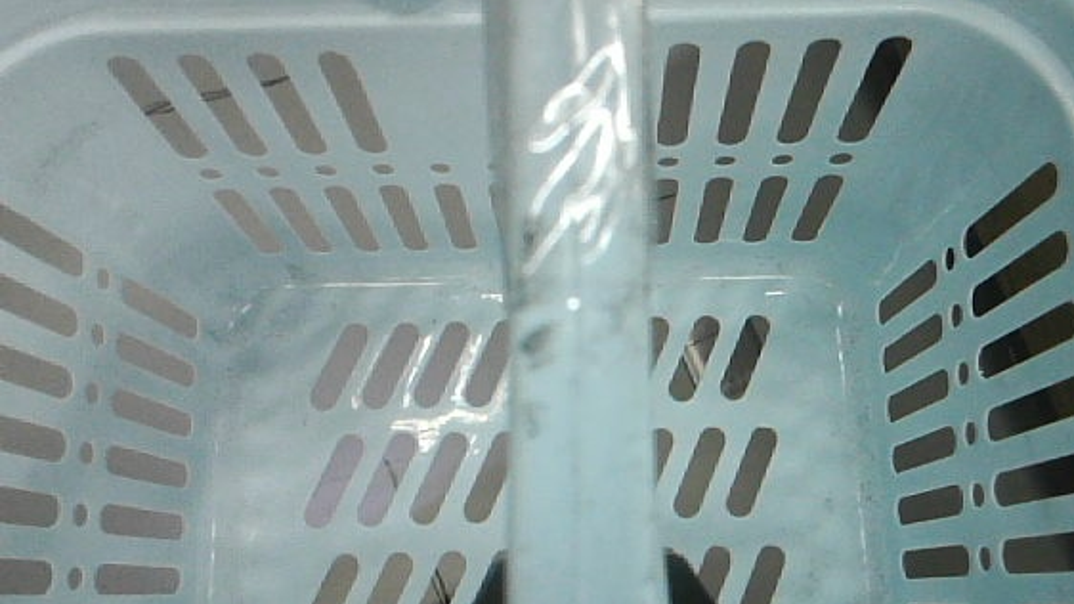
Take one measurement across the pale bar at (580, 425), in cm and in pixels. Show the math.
Physical span: about 1.3 cm
Edge pixels: (510, 428), (651, 424)
Apparent span = sqrt((651 - 510)^2 + (428 - 424)^2) = 141 px
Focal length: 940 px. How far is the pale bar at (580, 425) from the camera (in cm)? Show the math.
Distance from the camera = focal length * physical span / apparent span = 940 * 1.3 / 141 = 8.7 cm
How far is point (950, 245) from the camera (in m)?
0.266
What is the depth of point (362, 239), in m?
0.322
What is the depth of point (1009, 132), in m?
0.223
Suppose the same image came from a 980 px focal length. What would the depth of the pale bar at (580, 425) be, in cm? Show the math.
Distance from the camera = focal length * physical span / apparent span = 980 * 1.3 / 141 = 9.0 cm
